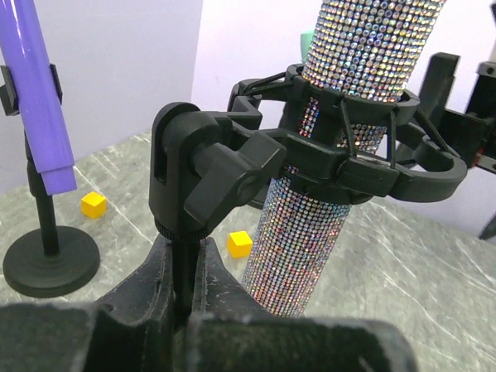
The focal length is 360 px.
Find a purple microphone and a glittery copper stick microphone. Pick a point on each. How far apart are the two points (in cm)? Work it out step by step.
Purple microphone: at (17, 26), depth ≈ 27.5 cm
Glittery copper stick microphone: at (371, 33), depth ≈ 12.0 cm
Difference across the image ≈ 21.7 cm
Depth difference = 27.5 − 12.0 = 15.5 cm
Straight-line distance = √(difference across the image² + depth difference²) = √(21.7² + 15.5²) = 26.7 cm
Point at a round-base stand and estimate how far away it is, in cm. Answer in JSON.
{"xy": [45, 277], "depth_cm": 40.2}
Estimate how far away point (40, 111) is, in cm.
28.6
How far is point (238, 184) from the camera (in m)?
0.09
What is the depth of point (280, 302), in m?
0.19
